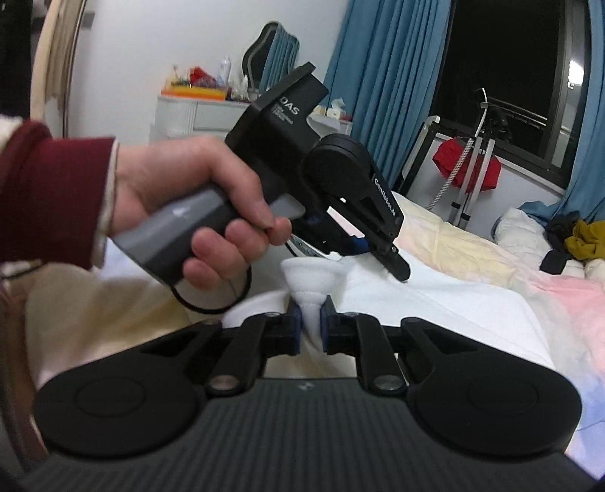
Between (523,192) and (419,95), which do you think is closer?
(523,192)

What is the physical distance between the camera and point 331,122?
1625mm

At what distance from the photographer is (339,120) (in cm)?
172.2

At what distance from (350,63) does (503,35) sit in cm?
114.7

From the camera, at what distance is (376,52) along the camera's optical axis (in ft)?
5.30

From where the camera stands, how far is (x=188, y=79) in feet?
4.07

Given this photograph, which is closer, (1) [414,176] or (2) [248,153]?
(2) [248,153]

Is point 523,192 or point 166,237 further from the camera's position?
point 523,192

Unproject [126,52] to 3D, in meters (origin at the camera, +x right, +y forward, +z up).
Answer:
(-0.936, 0.978, 0.945)

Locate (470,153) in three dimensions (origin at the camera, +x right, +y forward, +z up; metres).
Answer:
(0.867, 1.281, 0.448)

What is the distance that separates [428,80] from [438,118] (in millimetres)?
510

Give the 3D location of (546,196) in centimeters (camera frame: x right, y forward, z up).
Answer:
(129.8, 111.0, 22.1)

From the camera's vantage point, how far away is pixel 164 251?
0.14 metres

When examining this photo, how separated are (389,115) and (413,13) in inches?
31.49

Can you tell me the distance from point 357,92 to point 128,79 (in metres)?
1.50

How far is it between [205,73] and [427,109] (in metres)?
1.32

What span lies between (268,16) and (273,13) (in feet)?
0.15

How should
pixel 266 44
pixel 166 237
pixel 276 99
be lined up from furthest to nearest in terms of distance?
pixel 266 44
pixel 276 99
pixel 166 237

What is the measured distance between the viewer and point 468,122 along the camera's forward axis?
57.98 inches

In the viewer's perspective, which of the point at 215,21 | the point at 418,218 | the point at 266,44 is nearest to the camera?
the point at 418,218

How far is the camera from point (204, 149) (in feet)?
0.51

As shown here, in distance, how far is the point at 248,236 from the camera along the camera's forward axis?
16.9cm

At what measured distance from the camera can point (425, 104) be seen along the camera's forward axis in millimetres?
1497
